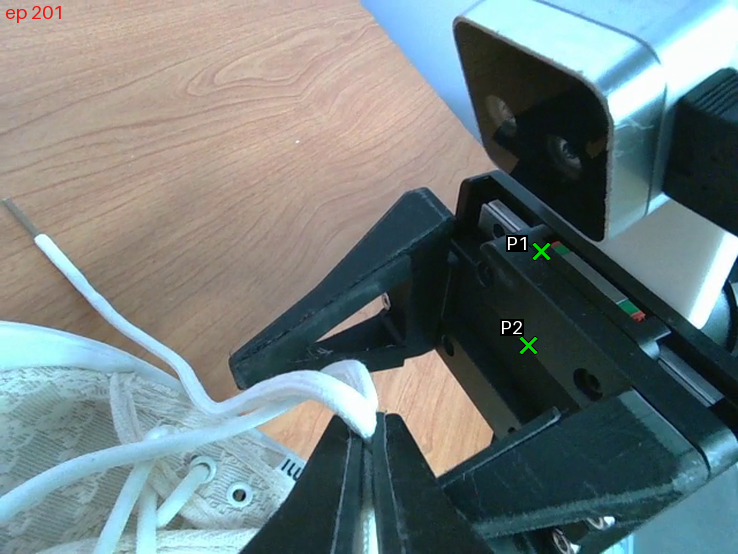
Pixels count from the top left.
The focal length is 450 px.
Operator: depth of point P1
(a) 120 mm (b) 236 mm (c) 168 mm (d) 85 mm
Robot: a
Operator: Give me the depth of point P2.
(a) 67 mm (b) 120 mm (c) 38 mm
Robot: b
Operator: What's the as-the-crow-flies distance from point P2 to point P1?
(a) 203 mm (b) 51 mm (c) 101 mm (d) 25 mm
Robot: d
